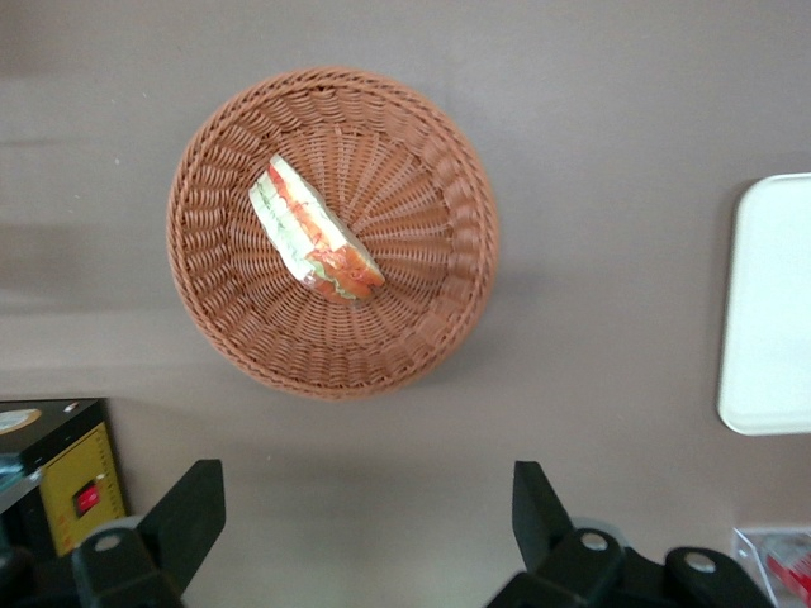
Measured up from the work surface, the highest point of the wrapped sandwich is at 14.0 centimeters.
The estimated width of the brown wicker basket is 29.2 centimeters.
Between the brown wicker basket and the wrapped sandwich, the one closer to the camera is the wrapped sandwich.
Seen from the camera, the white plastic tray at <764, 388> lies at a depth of 51.2 centimeters.
